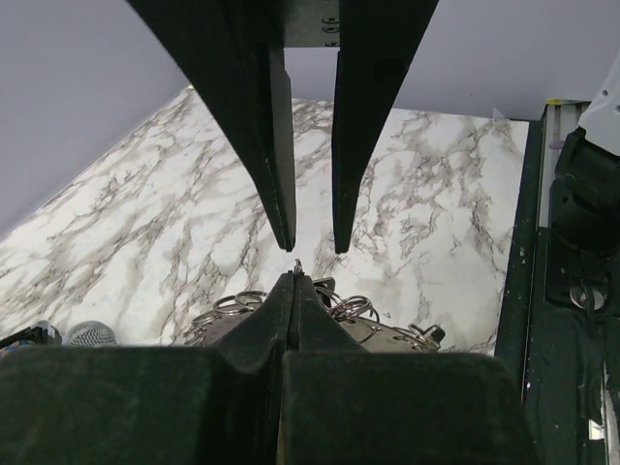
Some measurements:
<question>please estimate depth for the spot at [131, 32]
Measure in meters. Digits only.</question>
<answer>0.723</answer>
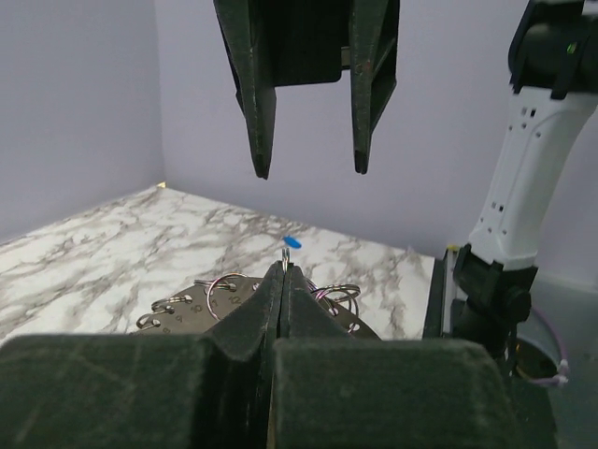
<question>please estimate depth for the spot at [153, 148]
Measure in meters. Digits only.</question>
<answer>0.933</answer>
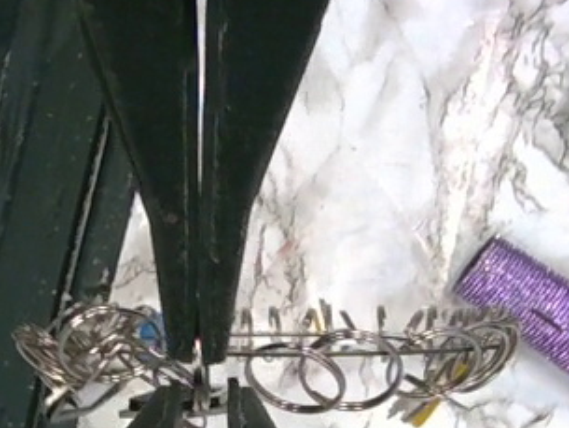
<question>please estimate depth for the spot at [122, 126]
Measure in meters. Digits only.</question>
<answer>0.112</answer>
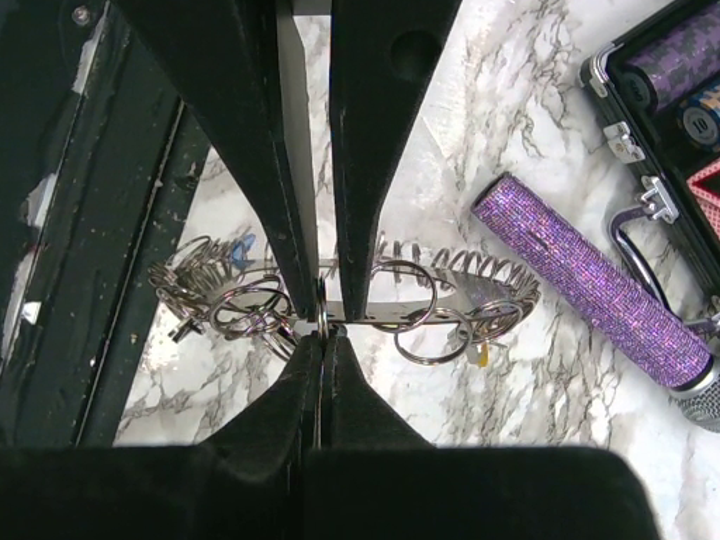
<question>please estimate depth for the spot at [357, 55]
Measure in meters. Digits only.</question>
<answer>0.085</answer>
